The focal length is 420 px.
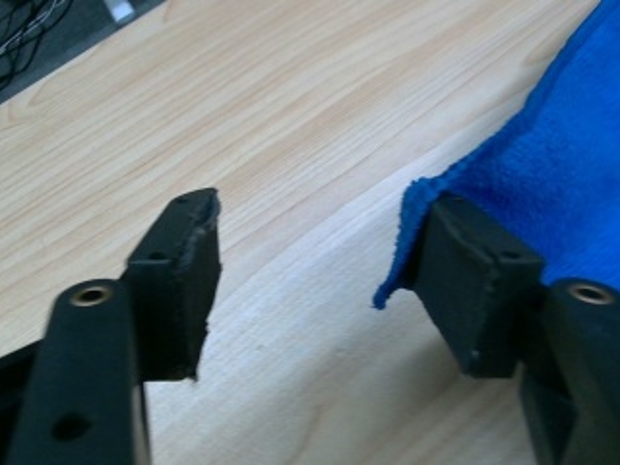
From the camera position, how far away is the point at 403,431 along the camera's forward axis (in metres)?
0.132

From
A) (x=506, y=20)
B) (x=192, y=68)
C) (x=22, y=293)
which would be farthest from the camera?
(x=192, y=68)

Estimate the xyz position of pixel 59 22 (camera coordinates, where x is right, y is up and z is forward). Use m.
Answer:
(-0.905, 0.759, 1.462)

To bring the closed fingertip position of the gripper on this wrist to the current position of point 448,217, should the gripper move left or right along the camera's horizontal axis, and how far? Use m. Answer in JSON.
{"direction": "right", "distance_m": 0.030}

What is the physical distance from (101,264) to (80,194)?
4.3 centimetres

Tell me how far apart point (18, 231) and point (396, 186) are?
17.7 cm

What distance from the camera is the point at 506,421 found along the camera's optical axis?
129 millimetres

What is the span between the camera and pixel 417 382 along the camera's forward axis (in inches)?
5.43

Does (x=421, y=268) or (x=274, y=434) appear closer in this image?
(x=421, y=268)

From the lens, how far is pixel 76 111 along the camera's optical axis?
0.739 feet

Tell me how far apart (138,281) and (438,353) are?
4.05 inches

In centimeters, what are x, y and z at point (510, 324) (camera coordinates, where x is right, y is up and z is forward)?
(3.7, -1.7, 8.0)

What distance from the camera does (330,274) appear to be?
0.523ft

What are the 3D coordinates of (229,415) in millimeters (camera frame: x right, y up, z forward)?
(-28, -63, 142)

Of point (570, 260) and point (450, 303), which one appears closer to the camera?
point (450, 303)

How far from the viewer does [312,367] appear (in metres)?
0.145

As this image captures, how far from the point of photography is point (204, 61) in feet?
0.741

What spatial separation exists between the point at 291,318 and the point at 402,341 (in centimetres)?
4.0

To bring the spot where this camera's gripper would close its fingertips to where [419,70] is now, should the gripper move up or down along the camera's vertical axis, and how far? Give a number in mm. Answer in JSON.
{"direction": "up", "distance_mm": 70}

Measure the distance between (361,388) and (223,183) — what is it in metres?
0.103

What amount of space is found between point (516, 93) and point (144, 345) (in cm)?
17.6

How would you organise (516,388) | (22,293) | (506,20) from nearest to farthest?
(516,388) → (22,293) → (506,20)

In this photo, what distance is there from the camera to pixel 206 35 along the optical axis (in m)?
0.235

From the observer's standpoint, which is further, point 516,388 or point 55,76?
point 55,76

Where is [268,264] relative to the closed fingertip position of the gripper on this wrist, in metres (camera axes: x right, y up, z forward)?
(-0.016, -0.017, 0.057)

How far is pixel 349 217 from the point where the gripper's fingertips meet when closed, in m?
0.063

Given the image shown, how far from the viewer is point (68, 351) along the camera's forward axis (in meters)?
0.060
